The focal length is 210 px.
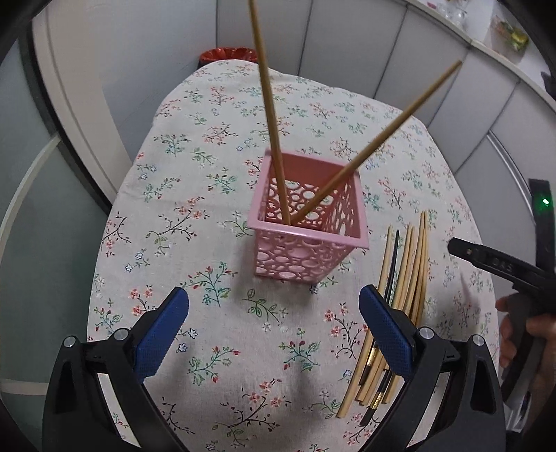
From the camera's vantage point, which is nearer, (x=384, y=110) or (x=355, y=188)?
(x=355, y=188)

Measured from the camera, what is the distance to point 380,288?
216 mm

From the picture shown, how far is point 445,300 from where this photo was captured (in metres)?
0.21

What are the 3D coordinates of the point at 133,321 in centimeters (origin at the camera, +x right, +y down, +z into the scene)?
(-14.2, 9.3, 16.7)

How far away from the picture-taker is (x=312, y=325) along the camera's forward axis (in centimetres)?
19.2

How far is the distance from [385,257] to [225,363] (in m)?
0.21

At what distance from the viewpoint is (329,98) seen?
406 millimetres

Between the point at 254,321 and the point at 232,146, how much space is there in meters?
0.24

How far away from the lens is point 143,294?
0.18 metres

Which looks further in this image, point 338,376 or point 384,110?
point 384,110

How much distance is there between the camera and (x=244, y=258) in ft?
0.72

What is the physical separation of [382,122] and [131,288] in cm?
53.7

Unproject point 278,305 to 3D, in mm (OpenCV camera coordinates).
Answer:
(4, 74, 200)

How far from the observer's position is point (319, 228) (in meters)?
0.24

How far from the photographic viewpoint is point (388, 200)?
0.930ft

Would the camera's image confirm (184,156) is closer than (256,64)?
Yes

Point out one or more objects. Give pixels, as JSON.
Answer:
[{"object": "pink basket", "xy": [306, 228]}]
